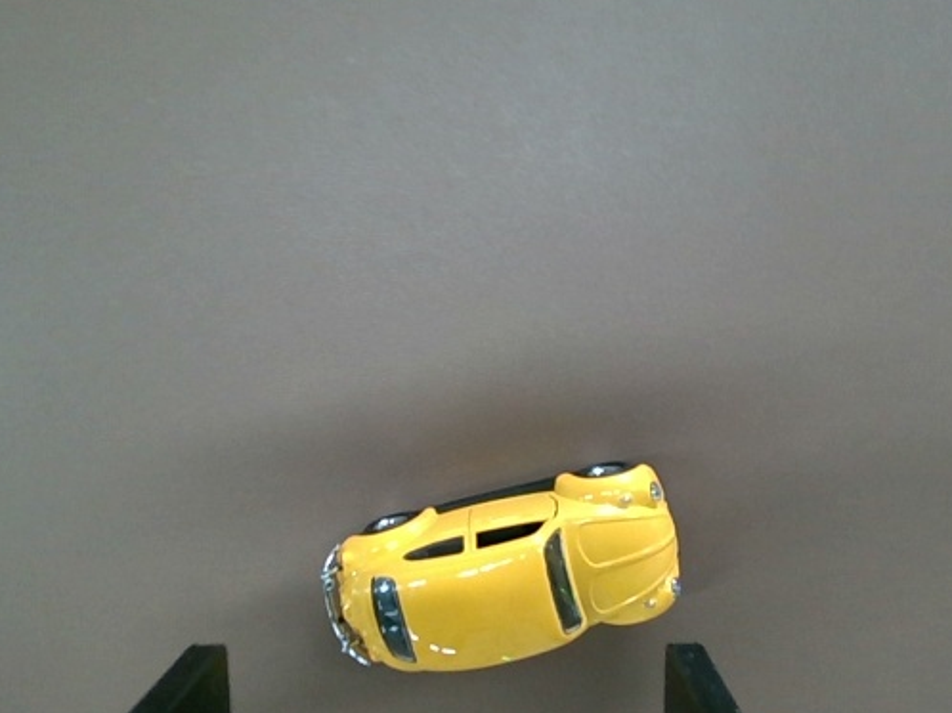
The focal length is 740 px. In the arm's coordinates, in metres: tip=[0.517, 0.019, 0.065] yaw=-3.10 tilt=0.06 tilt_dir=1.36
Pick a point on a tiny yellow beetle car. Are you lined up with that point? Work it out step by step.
Tiny yellow beetle car: pixel (482, 580)
Where the gripper would land: (460, 577)
Offset right in the picture ~ 0.006 m
Offset up in the picture ~ -0.001 m
Picture right, in the arm's axes = (cos(yaw), sin(yaw)) = (cos(-3.10), sin(-3.10)) = (-0.999, -0.042)
Picture up, in the arm's axes = (-sin(yaw), cos(yaw)) = (0.042, -0.999)
Move = offset right * picture right + offset up * picture up = 0.006 * (-0.999, -0.042) + (-0.001) * (0.042, -0.999) = (-0.006, 0.001) m
Target = tip + move = (0.517, 0.019) + (-0.006, 0.001) = (0.511, 0.020) m
Length of the move = sqrt((-0.006)**2 + 0.001**2) = 0.006 m
Lined up (within 0.02 m)? 0.006 < 0.02, so yes
